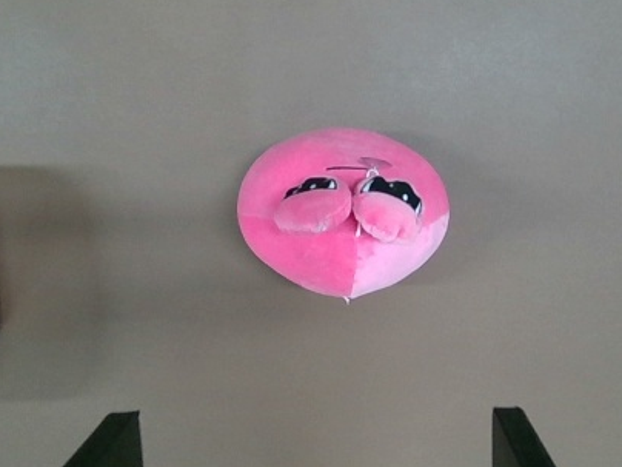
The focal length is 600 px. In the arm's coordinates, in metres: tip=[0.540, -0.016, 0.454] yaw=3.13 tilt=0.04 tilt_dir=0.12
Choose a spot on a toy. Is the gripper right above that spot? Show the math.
Toy: pixel (342, 207)
Going straight down, the gripper lands at: (356, 232)
Error right in the picture: about -0.009 m
Error up in the picture: about 0.024 m
Picture right, in the arm's axes = (cos(yaw), sin(yaw)) = (cos(3.13), sin(3.13)) = (-1.000, 0.012)
Picture up, in the arm's axes = (-sin(yaw), cos(yaw)) = (-0.012, -1.000)
Move = error right * picture right + error up * picture up = -0.009 * (-1.000, 0.012) + 0.024 * (-0.012, -1.000) = (0.009, -0.024) m
New position = tip + move = (0.540, -0.016) + (0.009, -0.024) = (0.549, -0.040) m
Length of the move = sqrt(0.009^2 + (-0.024)^2) = 0.026 m
Lined up (within 0.02 m)? 0.026 >= 0.02, so no
